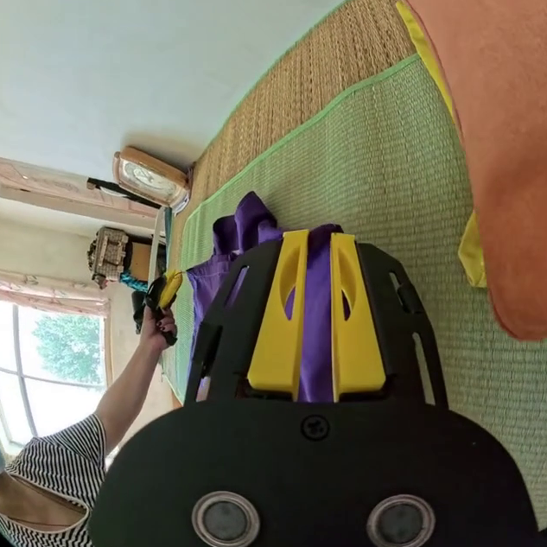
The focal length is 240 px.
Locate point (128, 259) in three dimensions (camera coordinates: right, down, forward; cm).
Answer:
(-133.8, -8.8, 204.2)

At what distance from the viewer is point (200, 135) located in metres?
0.668

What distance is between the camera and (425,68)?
0.142 metres

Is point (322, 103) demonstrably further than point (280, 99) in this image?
No

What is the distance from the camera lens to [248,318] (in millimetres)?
80

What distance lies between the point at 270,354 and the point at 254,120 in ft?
1.651

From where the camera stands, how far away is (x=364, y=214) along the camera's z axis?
0.209 meters

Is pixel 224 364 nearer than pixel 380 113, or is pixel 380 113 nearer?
pixel 224 364

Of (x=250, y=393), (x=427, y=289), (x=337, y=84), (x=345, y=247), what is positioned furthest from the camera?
(x=337, y=84)

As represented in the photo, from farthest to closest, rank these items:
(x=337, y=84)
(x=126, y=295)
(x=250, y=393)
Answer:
(x=126, y=295)
(x=337, y=84)
(x=250, y=393)

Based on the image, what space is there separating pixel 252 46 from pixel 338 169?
0.382 m

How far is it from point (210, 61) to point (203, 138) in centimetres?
30.3

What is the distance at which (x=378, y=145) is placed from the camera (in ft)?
0.637

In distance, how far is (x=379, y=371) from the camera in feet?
0.203

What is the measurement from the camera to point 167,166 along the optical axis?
2.575 ft

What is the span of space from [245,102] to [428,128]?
49.5 centimetres

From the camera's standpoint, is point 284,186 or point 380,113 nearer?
point 380,113

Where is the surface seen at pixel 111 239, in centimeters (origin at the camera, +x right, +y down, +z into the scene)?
(-142.3, -24.3, 188.1)

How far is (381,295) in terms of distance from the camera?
7.9 cm

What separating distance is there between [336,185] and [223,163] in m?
0.429

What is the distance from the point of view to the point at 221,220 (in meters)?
0.471

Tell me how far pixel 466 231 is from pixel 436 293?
5.2cm

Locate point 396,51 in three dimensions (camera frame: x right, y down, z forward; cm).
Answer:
(12.6, -24.4, 16.9)
